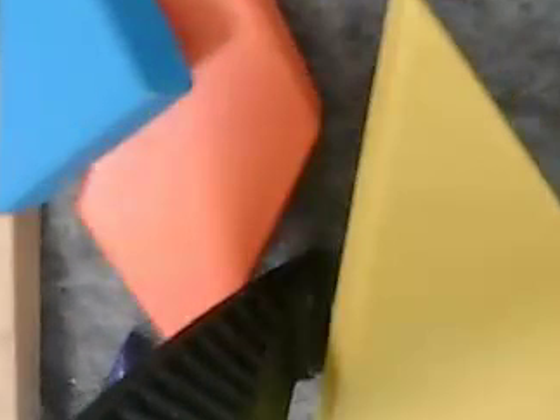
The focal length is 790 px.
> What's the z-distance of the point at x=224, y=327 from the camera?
10.4 cm.
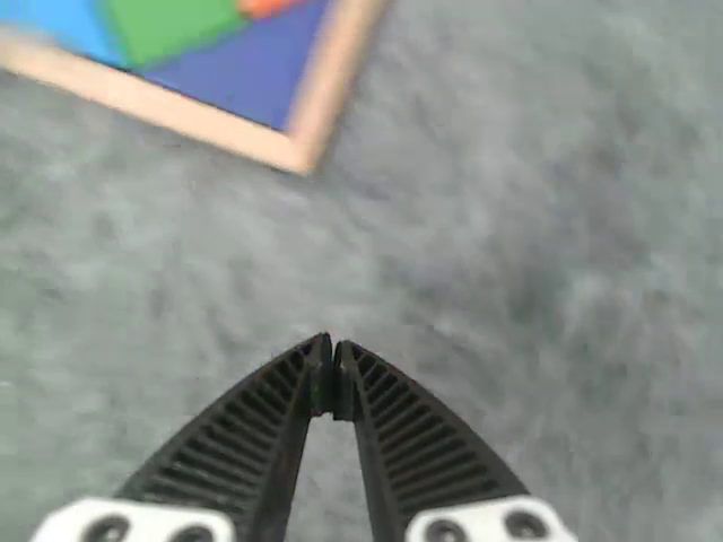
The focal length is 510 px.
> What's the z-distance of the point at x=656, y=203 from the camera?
17.9 cm.
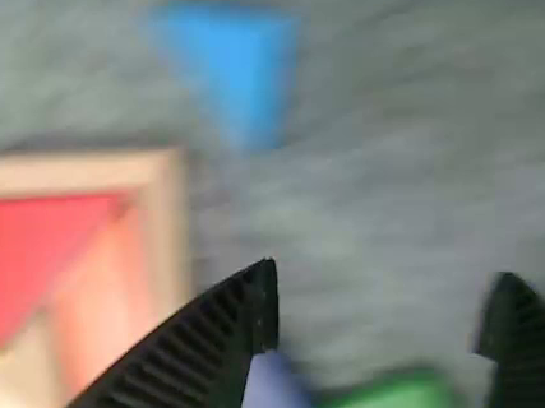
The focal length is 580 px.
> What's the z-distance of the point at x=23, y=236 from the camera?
17.4 cm.
